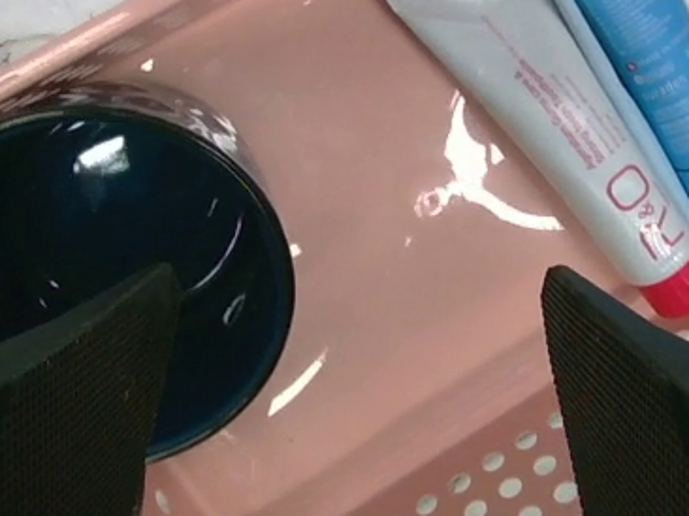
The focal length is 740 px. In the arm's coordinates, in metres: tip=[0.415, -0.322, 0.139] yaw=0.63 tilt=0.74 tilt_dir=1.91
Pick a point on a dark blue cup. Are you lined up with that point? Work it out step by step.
Dark blue cup: at (115, 179)
Spot straight below the gripper: (289, 188)
Error right in the picture ~ -0.057 m
Error up in the picture ~ 0.006 m
Picture right, in the arm's axes = (cos(yaw), sin(yaw)) = (cos(0.63), sin(0.63)) = (0.808, 0.589)
Picture up, in the arm's axes = (-sin(yaw), cos(yaw)) = (-0.589, 0.808)
Move = error right * picture right + error up * picture up = -0.057 * (0.808, 0.589) + 0.006 * (-0.589, 0.808) = (-0.050, -0.029) m
Goal = tip + move = (0.415, -0.322) + (-0.050, -0.029) = (0.365, -0.351) m
Length of the move = sqrt((-0.050)**2 + (-0.029)**2) = 0.058 m
Lined up (within 0.02 m)? 0.058 >= 0.02, so no
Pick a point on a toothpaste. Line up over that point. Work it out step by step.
Toothpaste: at (475, 4)
Spot straight below the gripper: (289, 188)
Error right in the picture ~ 0.063 m
Error up in the picture ~ 0.062 m
Picture right, in the arm's axes = (cos(yaw), sin(yaw)) = (cos(0.63), sin(0.63)) = (0.808, 0.589)
Picture up, in the arm's axes = (-sin(yaw), cos(yaw)) = (-0.589, 0.808)
Move = error right * picture right + error up * picture up = 0.063 * (0.808, 0.589) + 0.062 * (-0.589, 0.808) = (0.014, 0.087) m
Goal = tip + move = (0.415, -0.322) + (0.014, 0.087) = (0.429, -0.235) m
Length of the move = sqrt(0.014**2 + 0.087**2) = 0.088 m
Already lined up (within 0.02 m)? 0.088 >= 0.02, so no
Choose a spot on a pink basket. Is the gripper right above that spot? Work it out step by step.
Pink basket: at (392, 488)
Spot straight below the gripper: (289, 188)
Error right in the picture ~ 0.037 m
Error up in the picture ~ -0.124 m
Picture right, in the arm's axes = (cos(yaw), sin(yaw)) = (cos(0.63), sin(0.63)) = (0.808, 0.589)
Picture up, in the arm's axes = (-sin(yaw), cos(yaw)) = (-0.589, 0.808)
Move = error right * picture right + error up * picture up = 0.037 * (0.808, 0.589) + (-0.124) * (-0.589, 0.808) = (0.103, -0.078) m
Goal = tip + move = (0.415, -0.322) + (0.103, -0.078) = (0.518, -0.400) m
Length of the move = sqrt(0.103**2 + (-0.078)**2) = 0.129 m
Lined up (within 0.02 m)? 0.129 >= 0.02, so no
